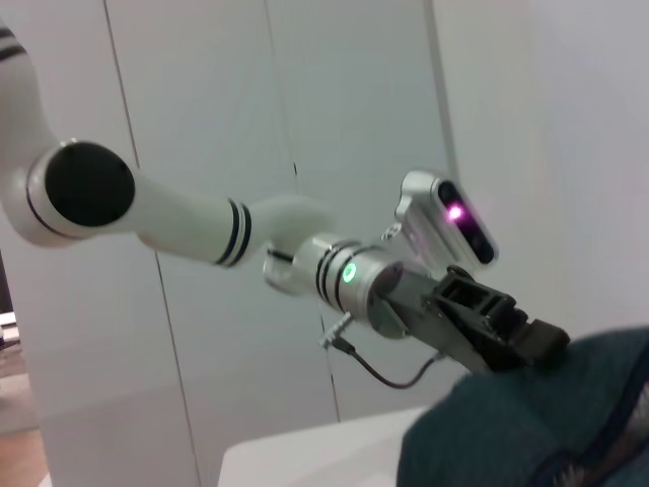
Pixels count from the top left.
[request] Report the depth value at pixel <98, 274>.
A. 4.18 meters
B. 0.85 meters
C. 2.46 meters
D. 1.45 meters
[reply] D.
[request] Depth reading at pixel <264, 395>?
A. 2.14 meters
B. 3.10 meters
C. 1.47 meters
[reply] C.
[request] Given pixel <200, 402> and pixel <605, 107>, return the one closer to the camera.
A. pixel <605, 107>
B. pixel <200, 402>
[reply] A.
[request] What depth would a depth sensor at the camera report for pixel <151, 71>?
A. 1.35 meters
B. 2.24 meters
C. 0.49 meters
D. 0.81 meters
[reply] A.
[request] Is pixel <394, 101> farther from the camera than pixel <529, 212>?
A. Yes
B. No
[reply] A.
